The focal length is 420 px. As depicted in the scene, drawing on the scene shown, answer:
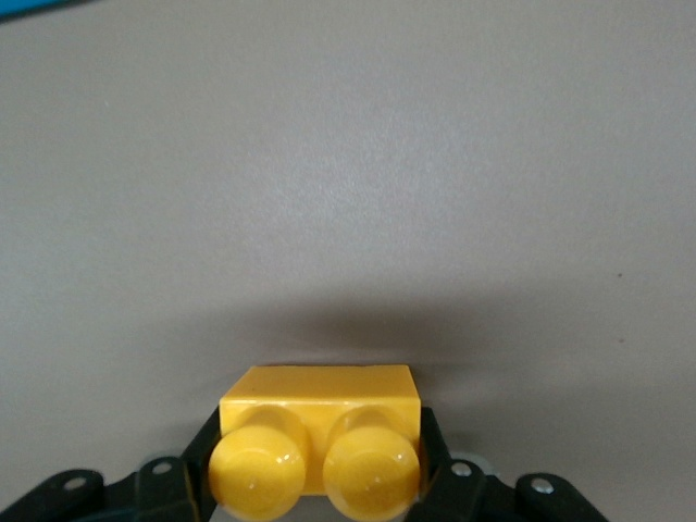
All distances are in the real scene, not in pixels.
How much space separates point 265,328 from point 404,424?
0.068m

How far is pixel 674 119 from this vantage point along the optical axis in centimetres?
15.9

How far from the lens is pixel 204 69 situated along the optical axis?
16.8 centimetres

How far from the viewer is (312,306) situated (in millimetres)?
168

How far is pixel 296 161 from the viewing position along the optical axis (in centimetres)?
16.7

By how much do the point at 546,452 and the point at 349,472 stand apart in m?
0.093

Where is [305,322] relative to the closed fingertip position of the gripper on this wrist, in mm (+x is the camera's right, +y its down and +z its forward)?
(-8, -40, 4)

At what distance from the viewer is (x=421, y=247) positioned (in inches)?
6.51

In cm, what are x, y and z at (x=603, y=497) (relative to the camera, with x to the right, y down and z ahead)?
(9.9, 9.1, 16.4)

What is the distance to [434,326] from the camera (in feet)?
0.545

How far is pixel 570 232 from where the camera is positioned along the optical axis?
0.162m

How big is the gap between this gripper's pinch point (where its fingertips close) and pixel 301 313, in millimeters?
44

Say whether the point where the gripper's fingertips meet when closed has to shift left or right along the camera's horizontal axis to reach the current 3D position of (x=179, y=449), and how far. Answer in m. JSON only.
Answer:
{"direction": "left", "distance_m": 0.060}

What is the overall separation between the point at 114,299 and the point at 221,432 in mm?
77

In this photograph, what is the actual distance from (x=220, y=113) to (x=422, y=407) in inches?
5.46

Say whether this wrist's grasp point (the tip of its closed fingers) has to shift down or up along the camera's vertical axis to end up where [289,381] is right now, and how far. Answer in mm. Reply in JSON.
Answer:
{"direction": "up", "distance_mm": 21}

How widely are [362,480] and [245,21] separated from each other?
0.171m

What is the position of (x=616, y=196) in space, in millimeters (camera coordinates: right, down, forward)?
(102, -27, 161)

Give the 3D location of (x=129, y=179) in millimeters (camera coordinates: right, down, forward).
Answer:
(-90, -35, 171)

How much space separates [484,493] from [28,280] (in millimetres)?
189

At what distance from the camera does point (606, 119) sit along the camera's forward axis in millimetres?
160

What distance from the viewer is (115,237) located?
0.172 meters
